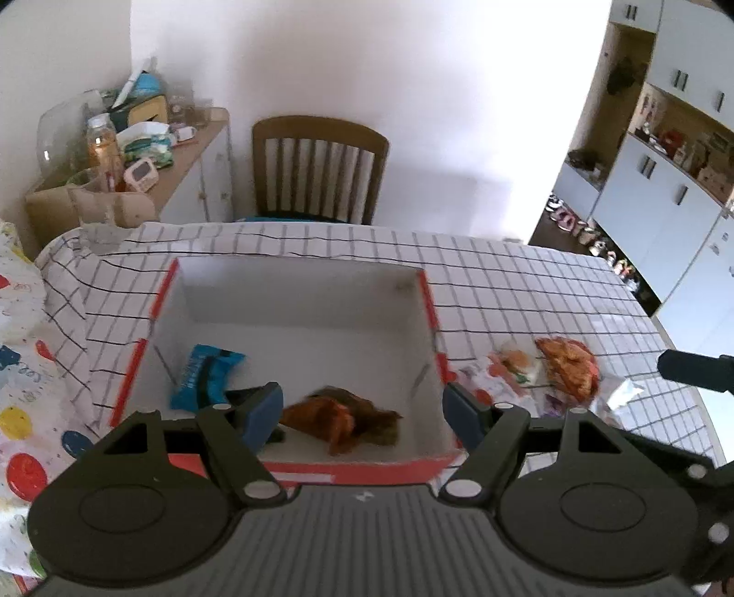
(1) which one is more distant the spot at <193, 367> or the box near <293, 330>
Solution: the box near <293, 330>
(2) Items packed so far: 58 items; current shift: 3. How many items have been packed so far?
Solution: 58 items
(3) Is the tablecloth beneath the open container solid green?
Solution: No, the tablecloth is white with a grid of dark lines.
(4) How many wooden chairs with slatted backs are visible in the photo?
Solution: One chair
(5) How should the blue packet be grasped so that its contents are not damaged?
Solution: Gently, with light pressure
